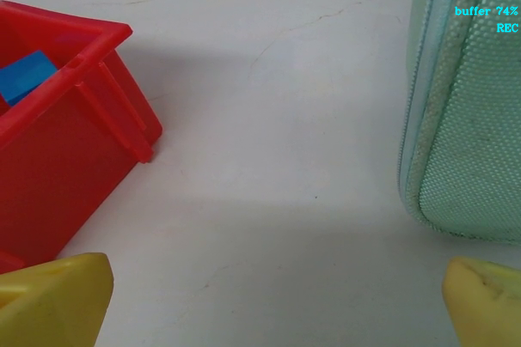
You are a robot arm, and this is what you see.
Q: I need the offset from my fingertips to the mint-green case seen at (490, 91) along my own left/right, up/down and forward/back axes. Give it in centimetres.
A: right 5.4, up 4.8, forward 1.4
